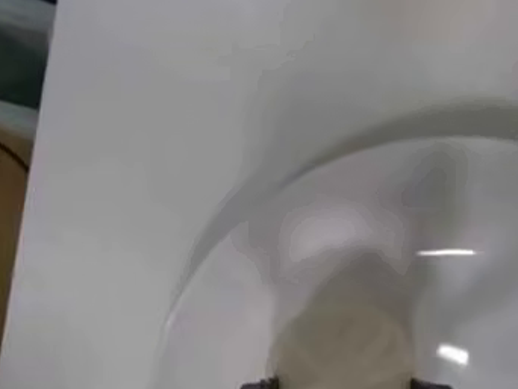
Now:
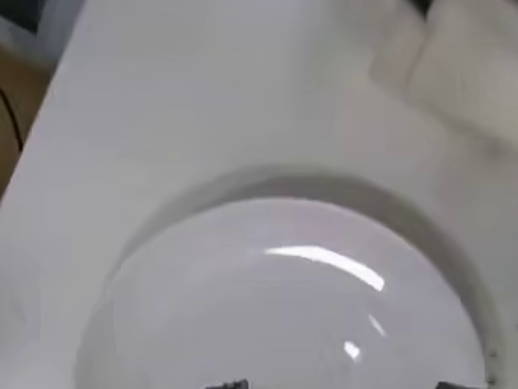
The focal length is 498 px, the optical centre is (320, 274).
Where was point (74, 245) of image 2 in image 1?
[115, 296]
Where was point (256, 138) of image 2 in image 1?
[316, 88]
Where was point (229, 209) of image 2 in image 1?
[304, 186]
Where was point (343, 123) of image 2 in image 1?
[430, 32]
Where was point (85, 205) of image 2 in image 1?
[117, 239]
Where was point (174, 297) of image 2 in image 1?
[257, 331]
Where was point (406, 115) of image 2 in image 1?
out of view
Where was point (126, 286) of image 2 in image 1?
[189, 331]
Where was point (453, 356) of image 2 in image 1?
out of view
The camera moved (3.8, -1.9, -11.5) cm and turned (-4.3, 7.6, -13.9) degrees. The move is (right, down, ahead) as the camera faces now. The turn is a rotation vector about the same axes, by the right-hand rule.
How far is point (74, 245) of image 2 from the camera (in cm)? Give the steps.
In image 1: (115, 296)
Lens distortion: small
With the camera's turn undone = (115, 296) rotated by (4.3, -7.6, 13.9) degrees = (38, 197)
Parallax in y = 197 − 245 = -48 px
Pixels from centre = 197 − 274 = -77 px
Depth = (focal length × move down − pixels from centre × move ahead) / parallax = (498 × (-1.9) − (-77) × (-11.5)) / (-48) = (-946.2 − 885.5) / (-48) = -1831.7 / (-48) = 38.2 cm
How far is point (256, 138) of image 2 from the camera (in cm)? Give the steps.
In image 1: (316, 88)
Lens distortion: small
With the camera's turn undone = (316, 88) rotated by (4.3, -7.6, 13.9) degrees = (300, 40)
Parallax in y = 40 − 138 = -98 px
Pixels from centre = 40 − 274 = -234 px
Depth = (focal length × move down − pixels from centre × move ahead) / parallax = (498 × (-1.9) − (-234) × (-11.5)) / (-98) = (-946.2 − 2691) / (-98) = -3637.2 / (-98) = 37.1 cm
